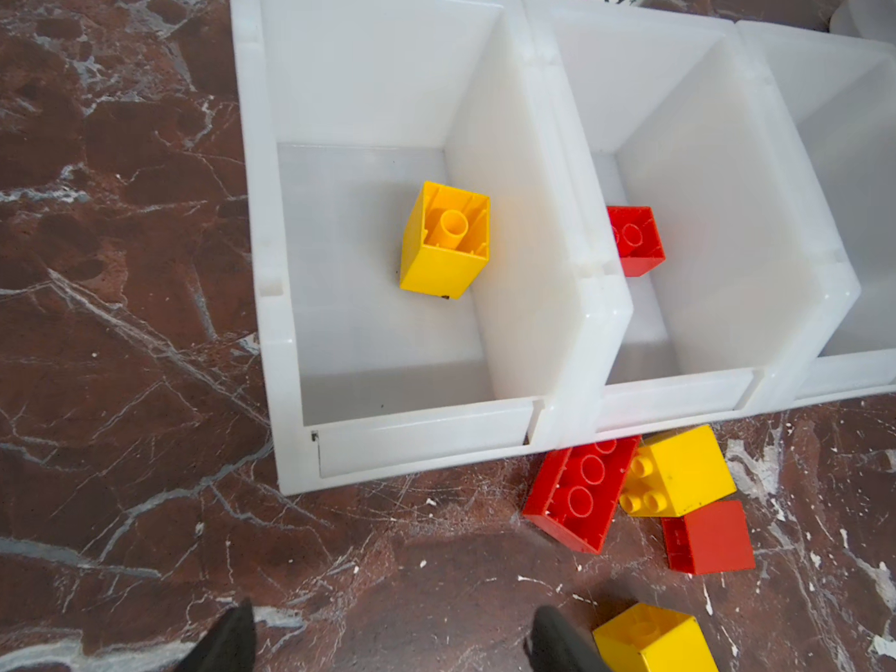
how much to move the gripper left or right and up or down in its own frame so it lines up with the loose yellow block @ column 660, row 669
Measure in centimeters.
11.0 centimeters right / 9.0 centimeters down

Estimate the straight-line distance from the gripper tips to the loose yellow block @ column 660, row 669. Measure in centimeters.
around 15.0 centimeters

